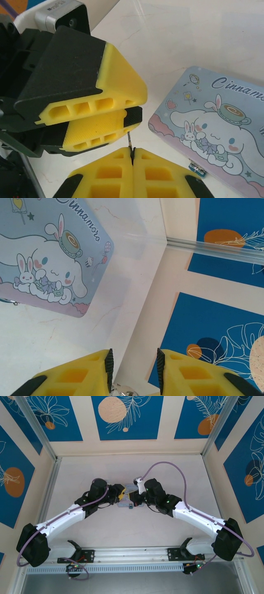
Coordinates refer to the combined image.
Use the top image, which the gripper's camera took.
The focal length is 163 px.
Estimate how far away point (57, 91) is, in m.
0.072
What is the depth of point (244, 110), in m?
0.202
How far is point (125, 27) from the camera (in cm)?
52.2
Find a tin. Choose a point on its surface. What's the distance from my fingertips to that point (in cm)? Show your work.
Where the fingertips would meet: at (133, 156), depth ≈ 9.4 cm
Tin: at (218, 119), depth ≈ 21.0 cm
Ahead = object depth - fingertip depth = 21.0 - 9.4 = 11.6 cm
Right of the fingertips ≈ 11.3 cm
Down from the fingertips ≈ -0.7 cm
Straight-line distance = √(ahead² + right² + down²) = √(11.6² + 11.3² + (-0.7)²) = 16.2 cm
